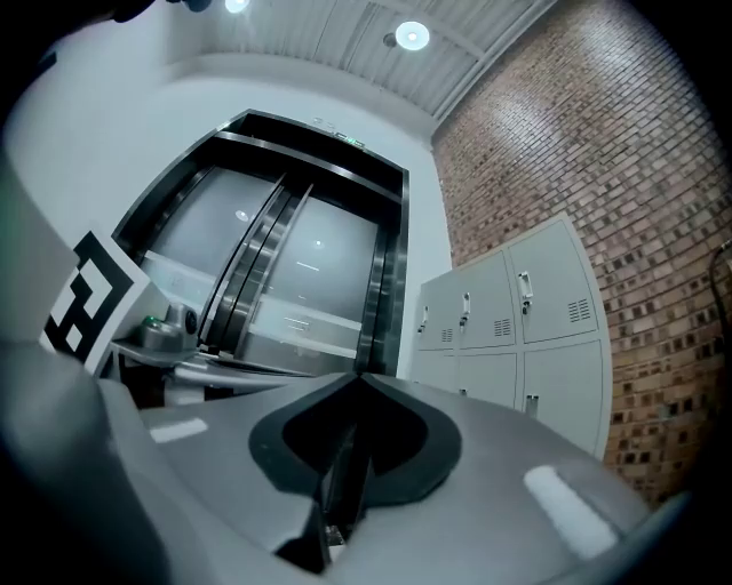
- Let me know the depth of pixel (490, 238).
(A) 60.9 cm (B) 117.2 cm
- (B)
- Let me know the depth of pixel (331, 274).
(A) 66.3 cm (B) 120.4 cm
- (B)
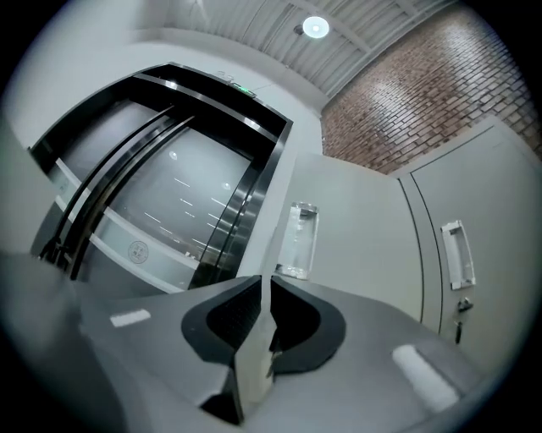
- Let me know the depth of pixel (314, 100).
(A) 143.1 cm (B) 234.8 cm
- (B)
- Let me know the depth of pixel (308, 137).
(A) 47.2 cm (B) 151.7 cm (C) 84.6 cm
- (B)
